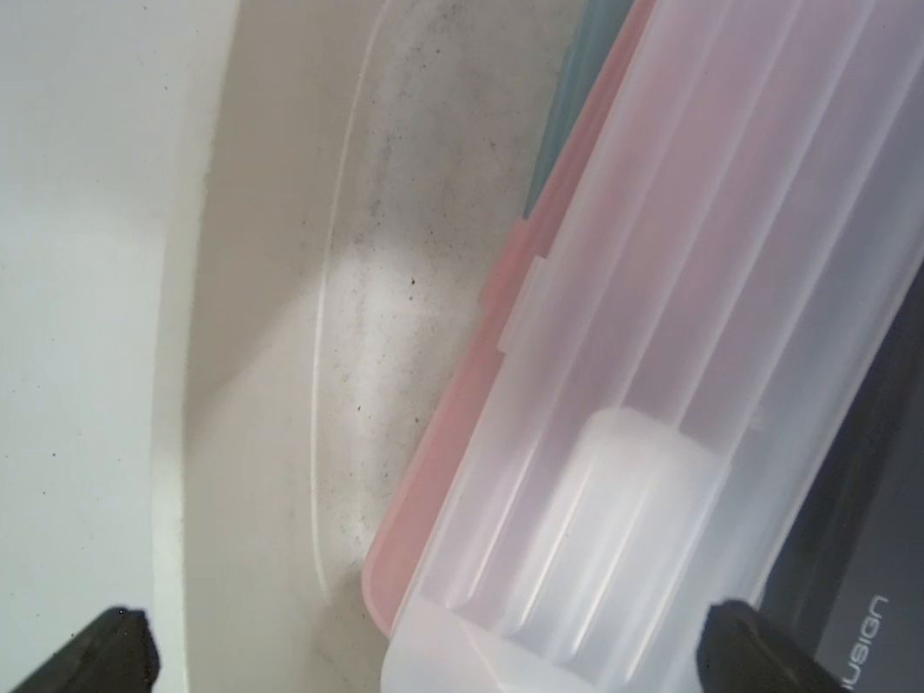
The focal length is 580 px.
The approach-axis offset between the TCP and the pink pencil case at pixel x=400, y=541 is 5.1 cm.
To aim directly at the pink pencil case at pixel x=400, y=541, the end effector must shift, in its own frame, down.
